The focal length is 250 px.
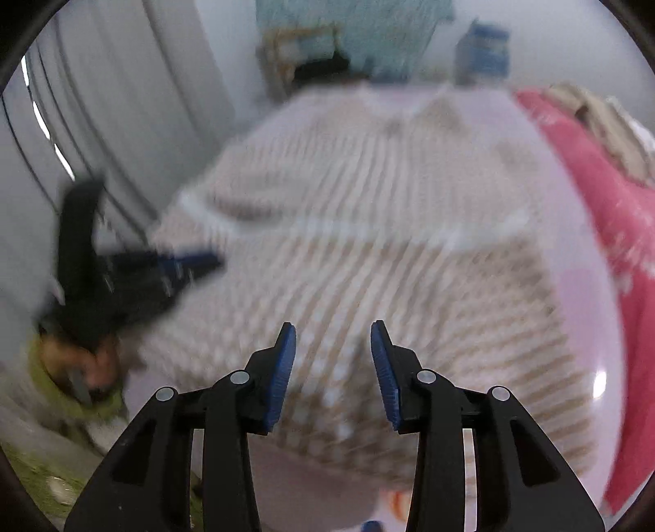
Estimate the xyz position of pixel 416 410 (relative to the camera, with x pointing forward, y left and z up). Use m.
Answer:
(0.065, -0.025, -0.043)

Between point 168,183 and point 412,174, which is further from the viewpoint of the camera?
point 168,183

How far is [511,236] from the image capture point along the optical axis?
14.6 cm

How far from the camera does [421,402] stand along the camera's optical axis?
2.69 inches

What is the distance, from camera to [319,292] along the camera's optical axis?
0.158 m

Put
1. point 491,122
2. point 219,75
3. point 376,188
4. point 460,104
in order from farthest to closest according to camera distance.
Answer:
point 219,75 → point 460,104 → point 491,122 → point 376,188

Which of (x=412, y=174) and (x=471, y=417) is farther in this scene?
(x=412, y=174)

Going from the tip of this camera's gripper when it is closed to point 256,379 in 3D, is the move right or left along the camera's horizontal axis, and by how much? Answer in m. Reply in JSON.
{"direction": "left", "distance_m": 0.028}

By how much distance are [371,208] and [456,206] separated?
7.2cm

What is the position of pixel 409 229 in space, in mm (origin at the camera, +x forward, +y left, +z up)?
(178, -55, 29)

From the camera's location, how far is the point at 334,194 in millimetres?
212

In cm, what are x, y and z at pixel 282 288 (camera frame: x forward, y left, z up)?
(16.8, 3.5, -1.3)

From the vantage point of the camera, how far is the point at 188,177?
1.233 meters

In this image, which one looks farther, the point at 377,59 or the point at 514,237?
the point at 377,59

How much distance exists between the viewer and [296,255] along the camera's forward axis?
18.0 centimetres

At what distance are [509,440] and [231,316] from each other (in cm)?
17.5

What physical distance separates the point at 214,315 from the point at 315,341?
0.284 ft

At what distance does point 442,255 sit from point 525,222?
0.250 ft

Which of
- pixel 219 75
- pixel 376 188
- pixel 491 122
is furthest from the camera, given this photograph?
pixel 219 75

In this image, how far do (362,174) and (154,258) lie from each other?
21.5 cm

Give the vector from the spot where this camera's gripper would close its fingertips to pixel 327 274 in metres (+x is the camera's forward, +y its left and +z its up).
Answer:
(0.034, 0.006, 0.033)

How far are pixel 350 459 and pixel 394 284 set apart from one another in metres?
0.109

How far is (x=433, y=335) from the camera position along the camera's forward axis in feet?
0.453

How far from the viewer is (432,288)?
151 millimetres

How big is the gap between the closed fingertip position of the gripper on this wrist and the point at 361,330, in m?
0.019

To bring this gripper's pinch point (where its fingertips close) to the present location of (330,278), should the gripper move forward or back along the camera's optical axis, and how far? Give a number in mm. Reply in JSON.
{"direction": "forward", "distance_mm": 33}

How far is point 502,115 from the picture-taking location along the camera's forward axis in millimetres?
322
